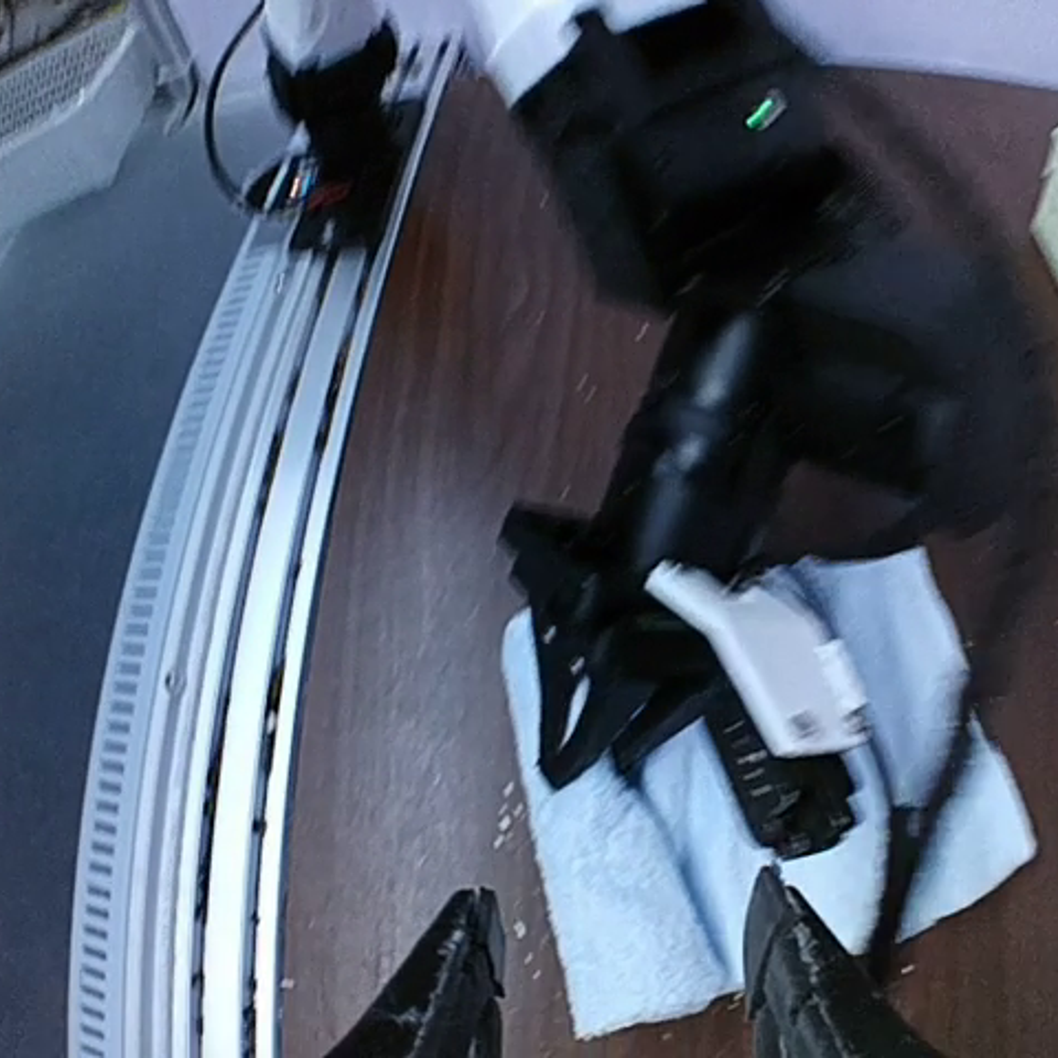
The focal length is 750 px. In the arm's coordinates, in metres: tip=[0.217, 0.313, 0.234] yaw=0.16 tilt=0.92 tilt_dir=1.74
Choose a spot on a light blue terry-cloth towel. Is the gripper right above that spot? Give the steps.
Light blue terry-cloth towel: at (649, 865)
Going straight down, the gripper lands at: (639, 912)
Offset right in the image ≈ 0.005 m
Offset up in the image ≈ 0.018 m
Image right, in the arm's axes = (cos(yaw), sin(yaw)) = (cos(0.16), sin(0.16)) = (0.987, 0.159)
Image up, in the arm's axes = (-sin(yaw), cos(yaw)) = (-0.159, 0.987)
Move = offset right · image right + offset up · image up = 0.005 · (0.987, 0.159) + 0.018 · (-0.159, 0.987) = (0.002, 0.019) m
Target = tip + move = (0.217, 0.313) + (0.002, 0.019) = (0.219, 0.332) m
Distance to move = √(0.002² + 0.019²) = 0.019 m
Lined up (within 0.02 m)? 0.019 < 0.02, so yes
